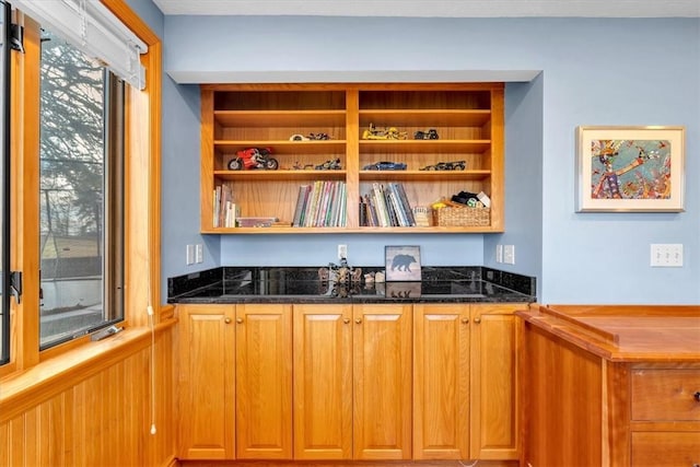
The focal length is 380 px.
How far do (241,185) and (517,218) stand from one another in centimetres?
176

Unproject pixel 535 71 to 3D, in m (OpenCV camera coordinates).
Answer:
(0.94, -0.82, 1.92)

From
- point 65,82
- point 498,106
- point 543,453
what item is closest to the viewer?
point 65,82

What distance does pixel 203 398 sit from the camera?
1.93 metres

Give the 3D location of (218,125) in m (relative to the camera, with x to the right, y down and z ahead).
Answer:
(-0.85, -0.70, 2.43)

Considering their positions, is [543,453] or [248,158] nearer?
[543,453]

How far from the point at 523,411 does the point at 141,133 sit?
2.29 m

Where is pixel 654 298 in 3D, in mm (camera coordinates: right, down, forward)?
(1514, 321, 1877)

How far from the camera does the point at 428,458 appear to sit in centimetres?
194

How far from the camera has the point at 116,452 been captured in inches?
59.4

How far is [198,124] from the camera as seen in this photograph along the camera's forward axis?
7.31 ft

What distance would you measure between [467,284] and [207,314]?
5.21 feet

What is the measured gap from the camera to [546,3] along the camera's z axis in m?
1.82

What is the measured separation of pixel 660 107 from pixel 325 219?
1.84 m

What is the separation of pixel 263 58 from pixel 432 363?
178cm

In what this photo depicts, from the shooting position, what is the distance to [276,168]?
7.79 ft

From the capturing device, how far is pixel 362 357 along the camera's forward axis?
1931mm

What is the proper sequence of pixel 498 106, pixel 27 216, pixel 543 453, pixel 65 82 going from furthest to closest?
pixel 498 106 → pixel 543 453 → pixel 65 82 → pixel 27 216

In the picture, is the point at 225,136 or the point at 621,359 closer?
the point at 621,359

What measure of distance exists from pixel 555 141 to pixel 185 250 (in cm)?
203

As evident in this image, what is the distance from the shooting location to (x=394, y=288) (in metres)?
2.26

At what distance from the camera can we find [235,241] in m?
2.58

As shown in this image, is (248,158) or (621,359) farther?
(248,158)
